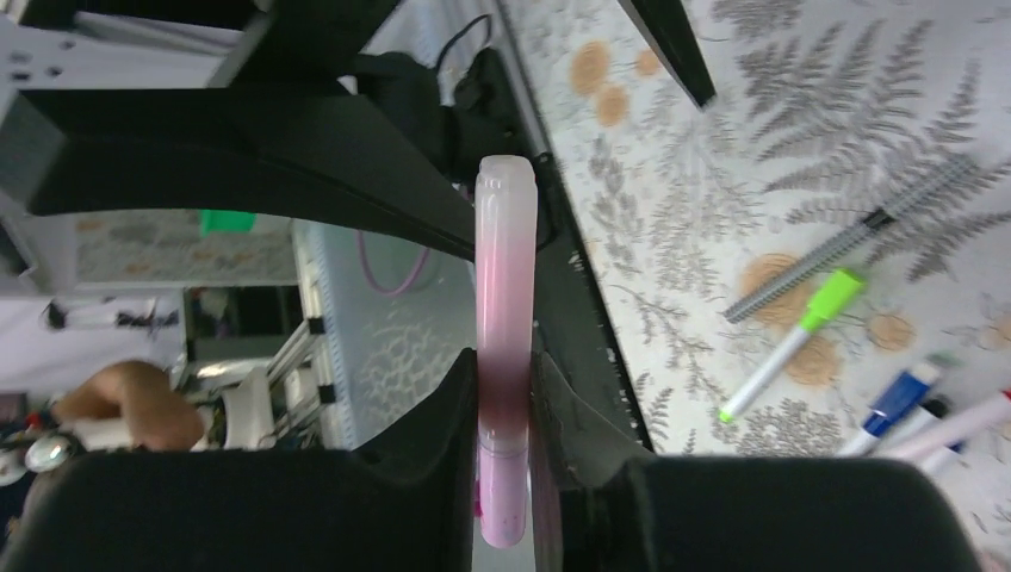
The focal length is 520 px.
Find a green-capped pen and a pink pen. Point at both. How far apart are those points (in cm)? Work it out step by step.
Green-capped pen: at (844, 285), depth ≈ 24.9 cm
Pink pen: at (507, 187), depth ≈ 11.5 cm
Gap in the image plane ≈ 16.5 cm
Depth gap = 24.9 - 11.5 = 13.4 cm
Straight-line distance = √(gap in the image plane² + depth gap²) = √(16.5² + 13.4²) = 21.3 cm
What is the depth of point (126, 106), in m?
0.092
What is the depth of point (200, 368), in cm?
196.0
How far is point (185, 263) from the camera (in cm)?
200.2
